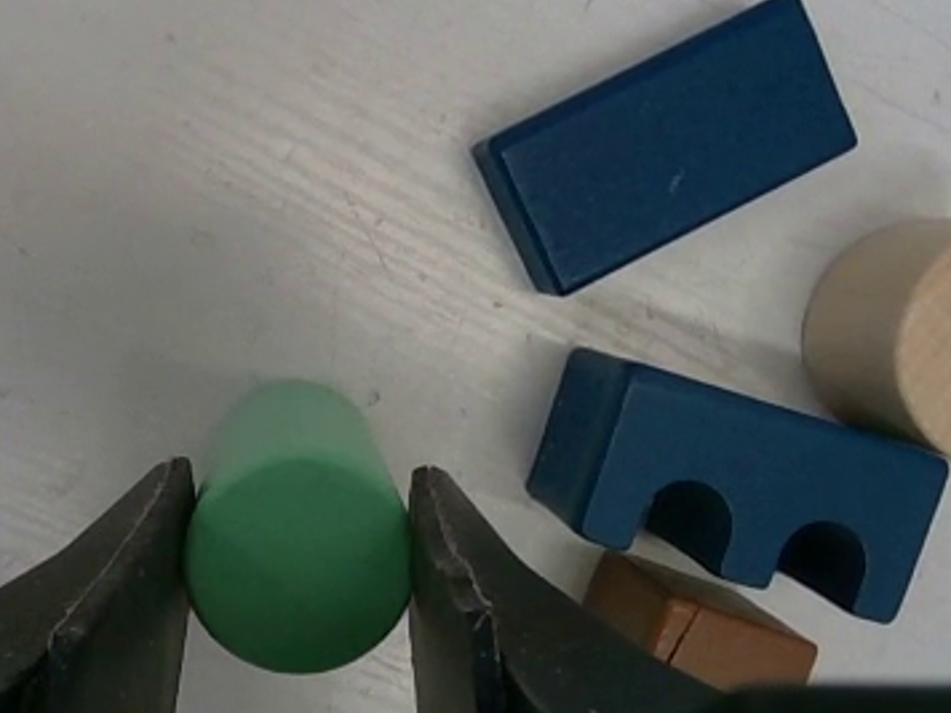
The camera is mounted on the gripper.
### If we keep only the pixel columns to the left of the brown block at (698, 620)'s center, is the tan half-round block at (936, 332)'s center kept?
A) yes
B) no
B)

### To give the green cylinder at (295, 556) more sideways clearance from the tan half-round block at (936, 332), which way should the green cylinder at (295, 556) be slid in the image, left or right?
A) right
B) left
B)

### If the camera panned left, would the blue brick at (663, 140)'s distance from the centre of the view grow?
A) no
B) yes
B)

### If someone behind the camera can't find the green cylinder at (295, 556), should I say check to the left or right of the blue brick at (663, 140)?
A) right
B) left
B)

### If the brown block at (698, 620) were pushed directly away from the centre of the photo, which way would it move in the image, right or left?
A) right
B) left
A)

